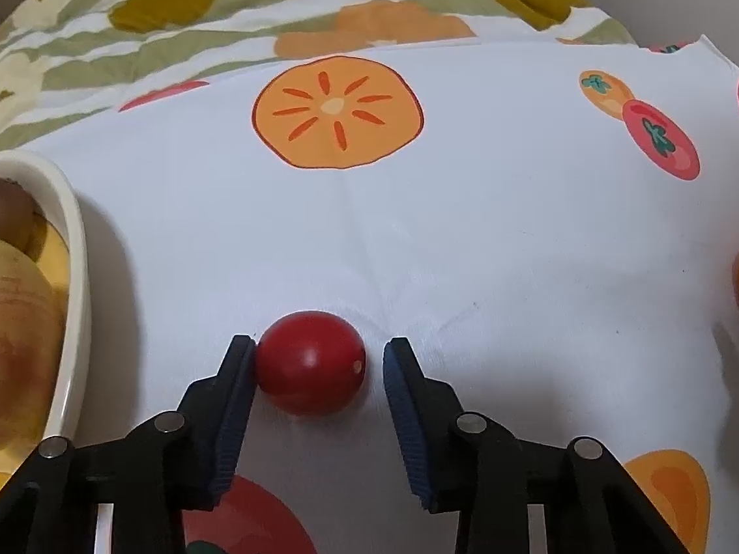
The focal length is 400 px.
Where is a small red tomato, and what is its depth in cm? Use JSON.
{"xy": [311, 364], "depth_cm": 10.2}
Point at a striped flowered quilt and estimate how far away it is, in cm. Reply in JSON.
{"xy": [194, 16], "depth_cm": 59.5}
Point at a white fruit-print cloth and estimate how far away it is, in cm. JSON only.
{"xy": [487, 250], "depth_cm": 14.3}
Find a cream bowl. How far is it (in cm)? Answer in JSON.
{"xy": [77, 263], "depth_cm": 11.6}
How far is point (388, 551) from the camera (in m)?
0.095
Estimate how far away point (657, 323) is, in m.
0.119
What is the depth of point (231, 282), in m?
0.146
